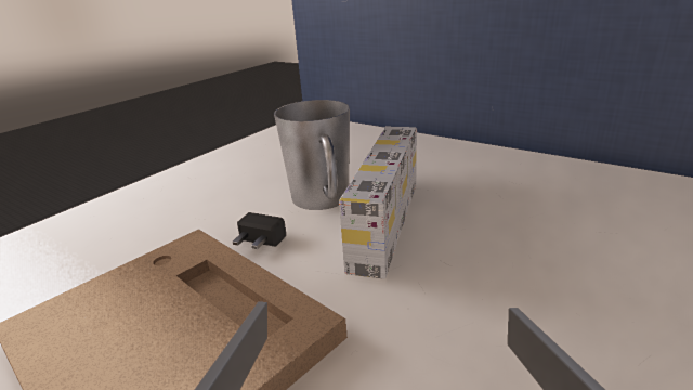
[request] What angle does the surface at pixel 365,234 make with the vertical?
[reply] 0°
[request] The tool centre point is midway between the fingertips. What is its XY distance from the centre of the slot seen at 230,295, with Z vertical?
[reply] 19 centimetres
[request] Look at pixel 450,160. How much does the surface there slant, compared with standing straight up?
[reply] 90°
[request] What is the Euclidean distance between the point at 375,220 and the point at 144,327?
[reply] 19 centimetres
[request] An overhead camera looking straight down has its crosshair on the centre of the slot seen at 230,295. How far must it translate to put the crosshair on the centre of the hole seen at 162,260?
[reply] 9 centimetres
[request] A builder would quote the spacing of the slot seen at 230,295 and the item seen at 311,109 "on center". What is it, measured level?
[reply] 21 centimetres
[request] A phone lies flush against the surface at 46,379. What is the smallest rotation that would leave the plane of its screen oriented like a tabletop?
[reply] 0°
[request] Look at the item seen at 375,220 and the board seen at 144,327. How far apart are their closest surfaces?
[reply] 5 centimetres
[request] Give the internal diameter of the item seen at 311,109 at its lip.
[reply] 8 centimetres
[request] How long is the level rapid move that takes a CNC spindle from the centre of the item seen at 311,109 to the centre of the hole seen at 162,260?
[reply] 20 centimetres
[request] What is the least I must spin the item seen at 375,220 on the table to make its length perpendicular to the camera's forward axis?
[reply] 74°
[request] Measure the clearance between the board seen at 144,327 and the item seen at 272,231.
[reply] 1 centimetre
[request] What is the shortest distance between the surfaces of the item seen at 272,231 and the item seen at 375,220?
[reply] 8 centimetres
